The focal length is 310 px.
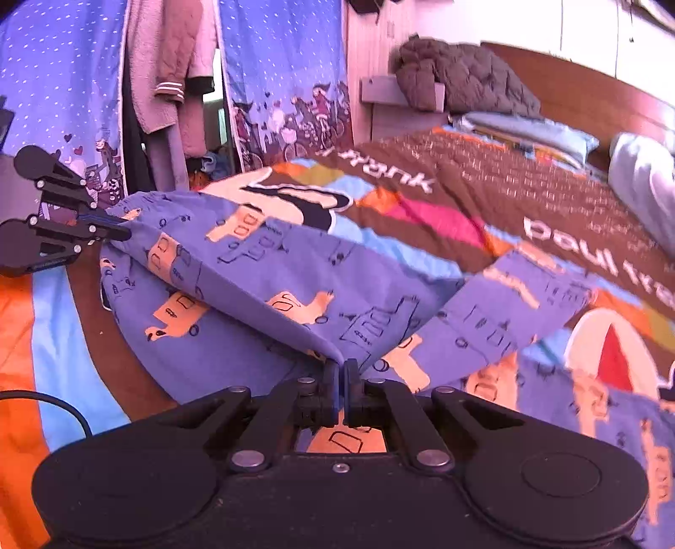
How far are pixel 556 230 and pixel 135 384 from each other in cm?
56.2

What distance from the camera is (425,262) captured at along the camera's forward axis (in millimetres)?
315

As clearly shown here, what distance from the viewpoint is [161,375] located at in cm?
17.3

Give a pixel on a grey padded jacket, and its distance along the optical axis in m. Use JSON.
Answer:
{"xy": [464, 80], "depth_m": 1.033}

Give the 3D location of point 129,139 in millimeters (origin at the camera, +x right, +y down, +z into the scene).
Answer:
(-540, -387, 602)

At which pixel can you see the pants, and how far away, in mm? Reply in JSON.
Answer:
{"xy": [295, 270], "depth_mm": 265}

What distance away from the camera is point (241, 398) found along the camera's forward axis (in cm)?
8.1

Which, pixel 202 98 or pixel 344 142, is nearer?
pixel 202 98

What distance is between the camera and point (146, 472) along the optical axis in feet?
0.146

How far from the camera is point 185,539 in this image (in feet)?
0.106

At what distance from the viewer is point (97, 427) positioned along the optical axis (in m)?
0.130

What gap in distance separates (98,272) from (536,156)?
1.292 meters

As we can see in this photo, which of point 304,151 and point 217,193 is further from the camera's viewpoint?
point 304,151

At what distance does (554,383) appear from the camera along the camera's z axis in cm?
19.2

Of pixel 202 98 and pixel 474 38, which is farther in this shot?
pixel 474 38

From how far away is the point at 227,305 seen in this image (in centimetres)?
19.7

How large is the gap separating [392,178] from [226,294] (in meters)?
0.421

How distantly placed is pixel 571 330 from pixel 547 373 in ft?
0.253

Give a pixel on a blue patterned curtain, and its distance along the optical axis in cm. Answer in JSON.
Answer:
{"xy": [278, 68], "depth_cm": 82.7}

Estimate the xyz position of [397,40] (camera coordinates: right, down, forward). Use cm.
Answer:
(29.9, -135.2, 129.3)
